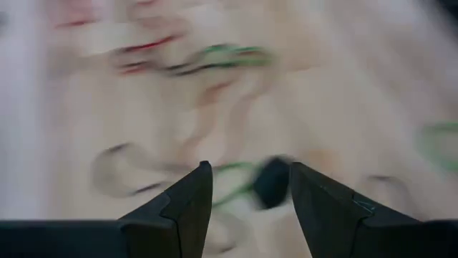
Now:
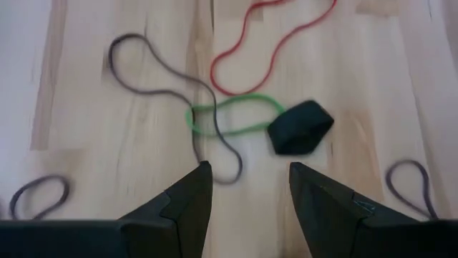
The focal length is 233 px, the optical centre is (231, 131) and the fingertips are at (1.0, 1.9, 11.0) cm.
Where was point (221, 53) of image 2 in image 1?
[188, 139]
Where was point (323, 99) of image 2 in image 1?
[288, 150]
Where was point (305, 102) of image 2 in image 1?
[275, 158]
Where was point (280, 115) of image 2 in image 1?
[260, 173]
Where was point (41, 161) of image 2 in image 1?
out of view
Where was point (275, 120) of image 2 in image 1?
[256, 179]
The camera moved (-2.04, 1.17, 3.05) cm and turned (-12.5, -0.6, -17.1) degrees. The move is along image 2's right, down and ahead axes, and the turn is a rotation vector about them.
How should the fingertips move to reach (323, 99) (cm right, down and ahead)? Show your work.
Same point in image 1: (288, 150)
Lens distortion: small
Corrected for the turn = (288, 150) rotated by (12.5, 0.6, 17.1) degrees = (290, 116)
Disparity in x = 290 - 323 = -33 px
Pixels from centre = 290 - 231 = 59 px
Depth = (focal length * move right - pixels from centre * move ahead) / disparity = (233 * (-2.04) - 59 * 3.05) / (-33) = (-475.32 - 179.95) / (-33) = -655.27 / (-33) = 19.9 cm
Right of the camera = (x - centre x) * depth / focal length = (323 - 231) * 19.9 / 233 = 7.9 cm
Down from the camera = (y - centre y) * depth / focal length = (99 - 131) * 19.9 / 233 = -2.7 cm
From the fingertips = (right, down, depth) - fingertips = (7.9, -2.7, 19.9) - (1.0, 1.9, 11.0) = (6.9, -4.6, 8.9) cm
Between the fingers? no
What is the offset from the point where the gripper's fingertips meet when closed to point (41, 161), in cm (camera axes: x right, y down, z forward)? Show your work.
Same point in image 1: out of view, so can't triangulate
Depth by eye: about 16.0 cm
Right of the camera: about -13.3 cm
Down from the camera: about 2.1 cm
From the fingertips = (right, down, depth) - fingertips = (-13.3, 2.1, 16.0) - (1.0, 1.9, 11.0) = (-14.3, 0.2, 5.0) cm
Between the fingers? no
